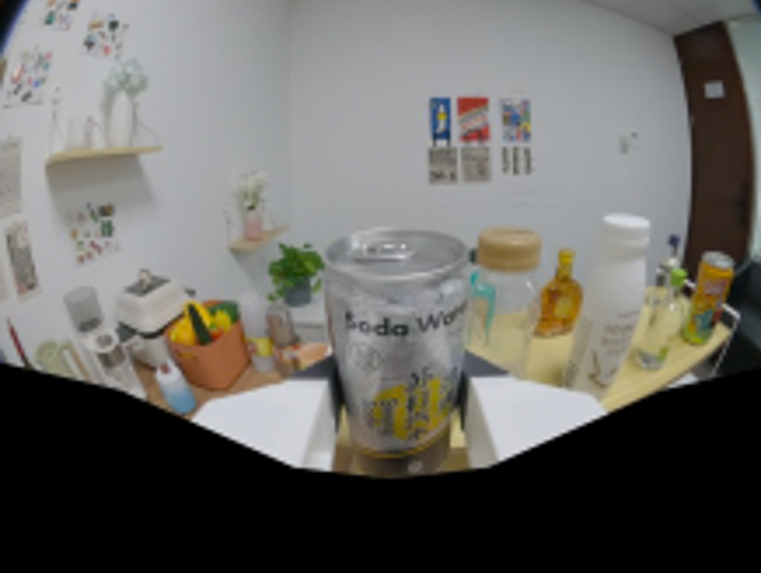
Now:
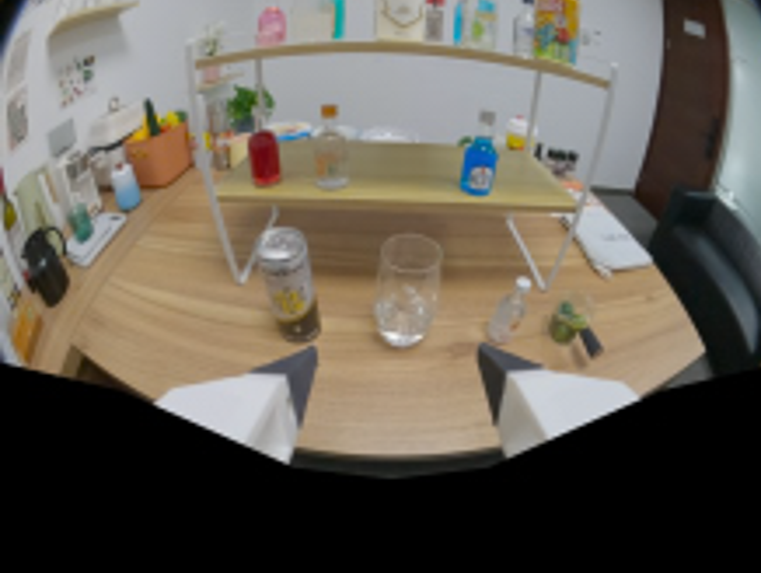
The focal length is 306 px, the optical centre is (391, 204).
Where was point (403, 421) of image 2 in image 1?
out of view
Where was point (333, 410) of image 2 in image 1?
out of view
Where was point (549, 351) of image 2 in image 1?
out of view
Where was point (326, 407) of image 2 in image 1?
out of view
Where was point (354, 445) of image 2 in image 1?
out of view
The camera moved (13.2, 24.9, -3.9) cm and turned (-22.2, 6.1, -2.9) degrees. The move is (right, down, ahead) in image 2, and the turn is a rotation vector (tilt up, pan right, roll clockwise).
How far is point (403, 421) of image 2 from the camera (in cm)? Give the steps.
Match in image 1: out of view, so can't triangulate
Estimated depth ≈ 26.4 cm
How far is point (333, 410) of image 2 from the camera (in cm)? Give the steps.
Match in image 1: out of view, so can't triangulate
Estimated depth ≈ 27.0 cm
